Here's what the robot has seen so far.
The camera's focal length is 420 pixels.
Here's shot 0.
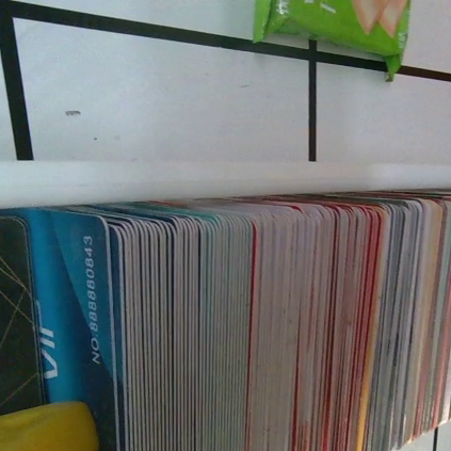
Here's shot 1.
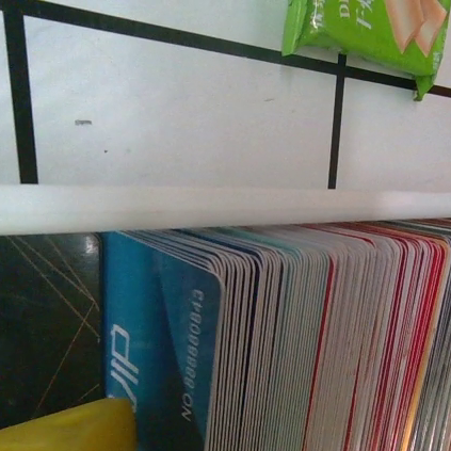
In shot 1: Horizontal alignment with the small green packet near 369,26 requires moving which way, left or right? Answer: right
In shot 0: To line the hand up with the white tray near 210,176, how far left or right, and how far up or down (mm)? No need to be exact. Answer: left 27 mm; up 34 mm
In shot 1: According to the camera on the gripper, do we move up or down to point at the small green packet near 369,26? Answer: up
